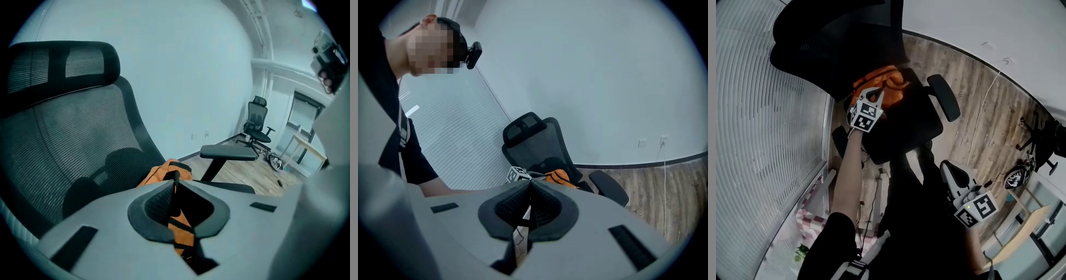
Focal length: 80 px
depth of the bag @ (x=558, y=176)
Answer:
That's 17.1 in.
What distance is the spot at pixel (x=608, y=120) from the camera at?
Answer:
21.9 in from the camera.
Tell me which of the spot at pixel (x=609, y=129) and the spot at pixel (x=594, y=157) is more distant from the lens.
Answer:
Probably the spot at pixel (x=594, y=157).
